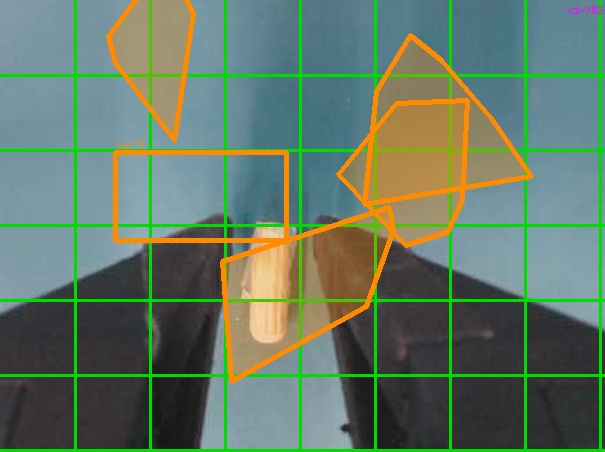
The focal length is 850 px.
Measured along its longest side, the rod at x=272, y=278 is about 24 mm.
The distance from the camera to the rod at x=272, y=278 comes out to 170 mm.
